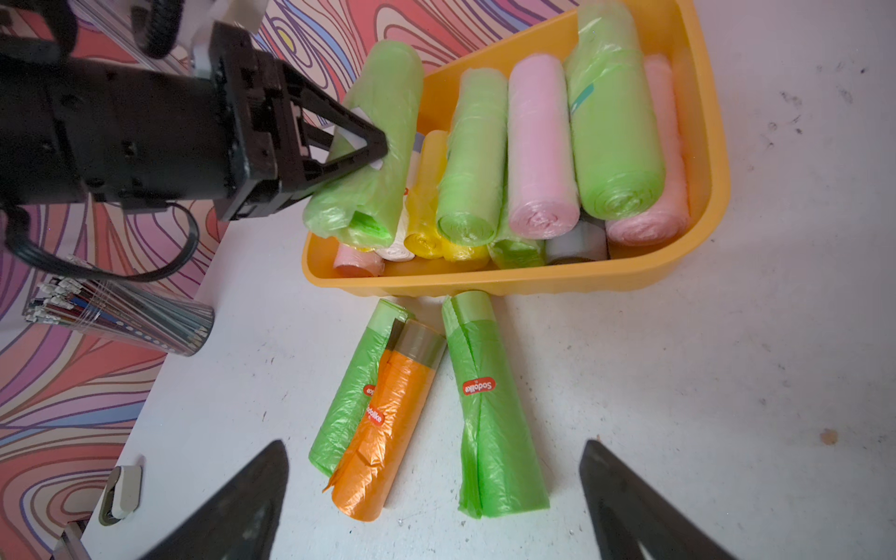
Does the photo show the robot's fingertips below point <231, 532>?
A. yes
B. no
B. no
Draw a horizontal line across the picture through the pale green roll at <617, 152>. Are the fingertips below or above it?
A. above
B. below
B. below
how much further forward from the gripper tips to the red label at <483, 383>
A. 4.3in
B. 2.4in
A. 4.3in
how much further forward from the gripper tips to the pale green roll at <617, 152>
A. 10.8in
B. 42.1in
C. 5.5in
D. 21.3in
C. 5.5in
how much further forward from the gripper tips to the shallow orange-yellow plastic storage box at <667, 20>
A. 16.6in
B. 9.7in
B. 9.7in
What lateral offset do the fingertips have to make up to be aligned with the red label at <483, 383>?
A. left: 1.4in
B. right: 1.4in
B. right: 1.4in
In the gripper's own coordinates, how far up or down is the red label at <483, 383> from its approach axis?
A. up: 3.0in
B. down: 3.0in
B. down: 3.0in
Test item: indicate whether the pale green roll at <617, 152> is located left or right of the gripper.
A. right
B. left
A. right
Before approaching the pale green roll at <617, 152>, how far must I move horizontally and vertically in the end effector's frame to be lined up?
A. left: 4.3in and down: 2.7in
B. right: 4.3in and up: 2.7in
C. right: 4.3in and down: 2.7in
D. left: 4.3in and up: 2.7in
B. right: 4.3in and up: 2.7in
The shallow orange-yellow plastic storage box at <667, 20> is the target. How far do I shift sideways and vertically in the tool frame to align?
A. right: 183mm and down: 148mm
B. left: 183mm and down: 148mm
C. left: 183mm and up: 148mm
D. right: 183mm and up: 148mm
D. right: 183mm and up: 148mm
